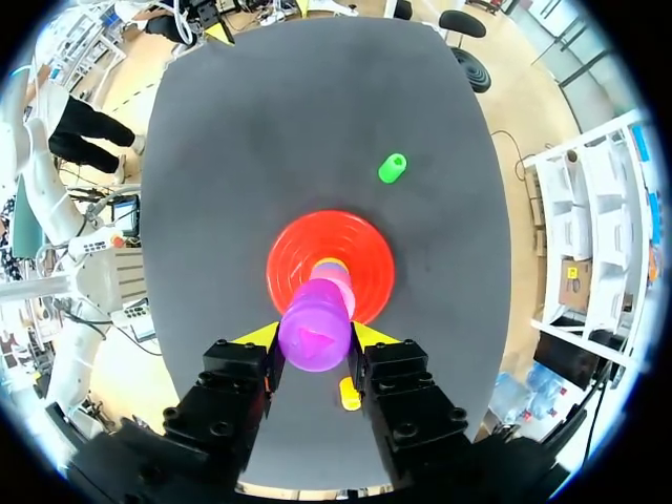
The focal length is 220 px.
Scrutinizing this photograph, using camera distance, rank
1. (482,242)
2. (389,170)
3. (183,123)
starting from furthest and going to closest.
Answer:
(183,123), (482,242), (389,170)

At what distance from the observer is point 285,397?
1.013ft

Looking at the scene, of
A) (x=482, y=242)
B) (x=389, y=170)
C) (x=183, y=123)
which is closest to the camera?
(x=389, y=170)

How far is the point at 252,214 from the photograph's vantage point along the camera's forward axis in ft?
1.015

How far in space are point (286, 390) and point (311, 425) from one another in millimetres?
98

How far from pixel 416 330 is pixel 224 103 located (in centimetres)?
49.8

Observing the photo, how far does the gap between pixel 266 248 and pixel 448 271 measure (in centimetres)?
27.2

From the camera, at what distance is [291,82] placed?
0.303 meters

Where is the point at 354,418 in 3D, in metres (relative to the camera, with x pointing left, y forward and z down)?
(-0.055, 0.302, 0.307)

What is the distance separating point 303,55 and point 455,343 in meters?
0.578

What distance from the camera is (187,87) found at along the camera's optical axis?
12.33 inches

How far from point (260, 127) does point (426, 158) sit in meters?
0.262

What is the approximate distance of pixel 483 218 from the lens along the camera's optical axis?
28.9 centimetres

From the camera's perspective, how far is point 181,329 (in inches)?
12.57

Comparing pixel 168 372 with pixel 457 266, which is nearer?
pixel 457 266

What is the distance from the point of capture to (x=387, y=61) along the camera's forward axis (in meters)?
0.293

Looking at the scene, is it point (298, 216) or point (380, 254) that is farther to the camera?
point (298, 216)

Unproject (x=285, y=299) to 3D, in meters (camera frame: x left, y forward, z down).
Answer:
(0.050, 0.282, 0.072)

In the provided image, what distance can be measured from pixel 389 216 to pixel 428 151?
0.416 feet

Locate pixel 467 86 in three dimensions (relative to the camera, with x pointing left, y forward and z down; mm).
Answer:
(-285, 283, -314)

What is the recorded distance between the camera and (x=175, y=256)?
0.318 meters

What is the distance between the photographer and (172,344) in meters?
0.321

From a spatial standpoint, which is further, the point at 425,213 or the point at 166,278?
the point at 166,278
